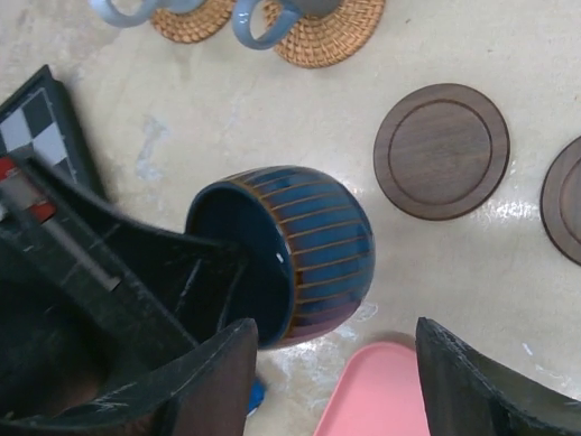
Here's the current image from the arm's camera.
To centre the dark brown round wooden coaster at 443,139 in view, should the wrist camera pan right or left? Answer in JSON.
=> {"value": "right"}
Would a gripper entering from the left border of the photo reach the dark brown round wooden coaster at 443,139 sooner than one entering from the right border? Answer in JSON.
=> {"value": "no"}
